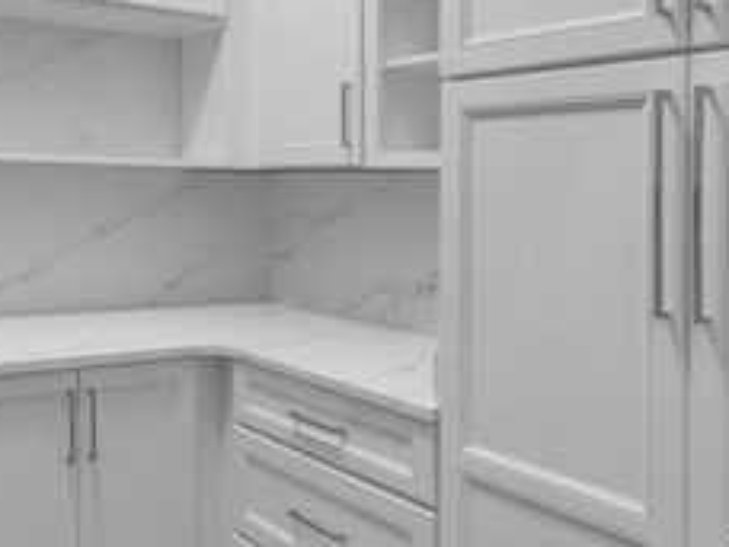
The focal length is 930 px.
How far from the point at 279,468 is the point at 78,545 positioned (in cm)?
50

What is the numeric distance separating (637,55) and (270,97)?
1.36m

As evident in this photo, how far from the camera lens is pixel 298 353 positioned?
2.29m

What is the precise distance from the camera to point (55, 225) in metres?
2.62

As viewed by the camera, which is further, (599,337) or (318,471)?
(318,471)

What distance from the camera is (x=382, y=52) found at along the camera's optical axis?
228 centimetres

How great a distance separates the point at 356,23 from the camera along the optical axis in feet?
7.58

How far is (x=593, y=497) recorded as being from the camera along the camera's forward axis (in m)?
1.53

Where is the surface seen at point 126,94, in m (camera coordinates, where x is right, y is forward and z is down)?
(-0.73, 2.73, -0.55)

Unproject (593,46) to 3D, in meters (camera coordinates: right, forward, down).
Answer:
(0.33, 1.45, -0.34)

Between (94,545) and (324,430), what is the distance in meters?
0.63

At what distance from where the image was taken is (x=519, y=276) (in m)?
1.61

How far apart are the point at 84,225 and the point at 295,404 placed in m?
0.94

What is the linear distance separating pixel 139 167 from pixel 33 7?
0.58 m

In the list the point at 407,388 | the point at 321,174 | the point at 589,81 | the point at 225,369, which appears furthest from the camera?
the point at 321,174

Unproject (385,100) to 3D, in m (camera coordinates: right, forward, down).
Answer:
(0.04, 2.31, -0.43)

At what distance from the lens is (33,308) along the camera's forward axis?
8.51 feet

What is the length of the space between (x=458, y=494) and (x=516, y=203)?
0.53 meters

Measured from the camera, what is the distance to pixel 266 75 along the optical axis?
2591 mm

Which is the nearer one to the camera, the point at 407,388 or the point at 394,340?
the point at 407,388

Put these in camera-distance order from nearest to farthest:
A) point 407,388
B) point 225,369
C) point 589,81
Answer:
point 589,81
point 407,388
point 225,369

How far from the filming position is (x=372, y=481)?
1990 millimetres
